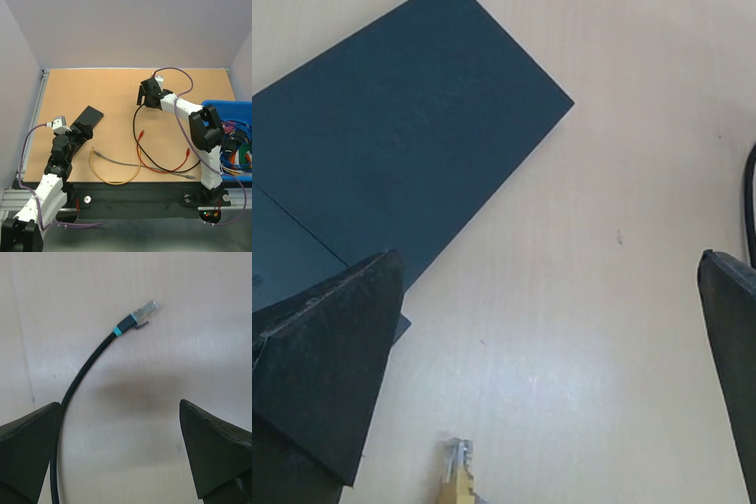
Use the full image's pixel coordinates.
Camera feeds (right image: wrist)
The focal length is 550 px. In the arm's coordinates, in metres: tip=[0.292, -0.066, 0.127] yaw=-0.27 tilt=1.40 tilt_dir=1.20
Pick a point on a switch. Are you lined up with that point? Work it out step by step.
Switch: pixel (387, 125)
Going straight down, the gripper lands at: (417, 347)
Error right in the picture ≈ -0.034 m
Error up in the picture ≈ 0.088 m
Picture right, in the arm's axes = (cos(yaw), sin(yaw)) = (cos(-0.27), sin(-0.27)) = (0.964, -0.267)
Picture up, in the arm's axes = (-sin(yaw), cos(yaw)) = (0.267, 0.964)
Move = error right × picture right + error up × picture up = -0.034 × (0.964, -0.267) + 0.088 × (0.267, 0.964) = (-0.009, 0.094) m
New position = tip + move = (0.292, -0.066) + (-0.009, 0.094) = (0.283, 0.028) m
Distance to move = √((-0.009)² + 0.094²) = 0.094 m
Lined up (within 0.02 m)? 0.094 ≥ 0.02, so no
